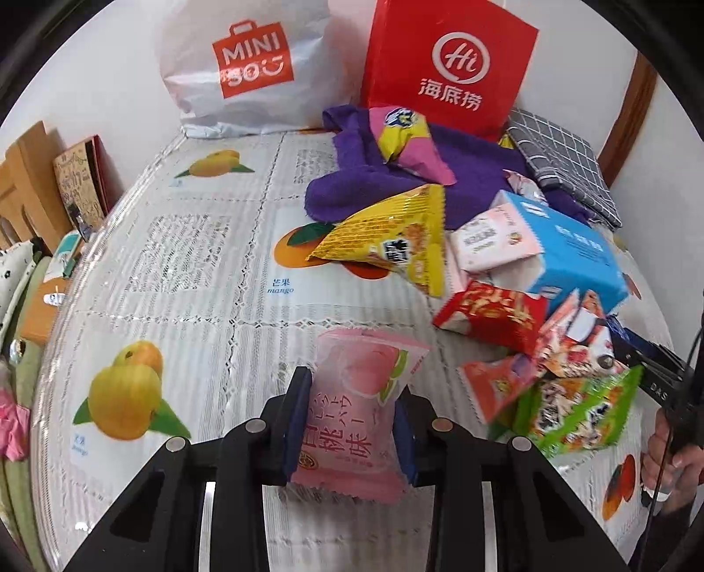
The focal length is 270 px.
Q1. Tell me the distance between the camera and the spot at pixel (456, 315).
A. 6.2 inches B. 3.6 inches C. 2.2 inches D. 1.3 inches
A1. A

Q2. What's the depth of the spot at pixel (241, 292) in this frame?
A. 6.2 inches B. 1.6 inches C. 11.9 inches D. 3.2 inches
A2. A

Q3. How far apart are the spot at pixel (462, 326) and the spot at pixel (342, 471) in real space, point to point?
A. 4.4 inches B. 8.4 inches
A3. A

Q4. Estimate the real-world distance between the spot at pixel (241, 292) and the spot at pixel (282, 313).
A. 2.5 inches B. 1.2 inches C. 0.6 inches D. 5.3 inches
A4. B

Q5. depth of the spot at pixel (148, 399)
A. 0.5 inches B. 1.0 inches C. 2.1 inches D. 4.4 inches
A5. D

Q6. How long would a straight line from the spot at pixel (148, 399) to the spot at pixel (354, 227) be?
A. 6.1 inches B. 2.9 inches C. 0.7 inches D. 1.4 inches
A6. A

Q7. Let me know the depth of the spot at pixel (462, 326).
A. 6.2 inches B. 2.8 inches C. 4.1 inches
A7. A

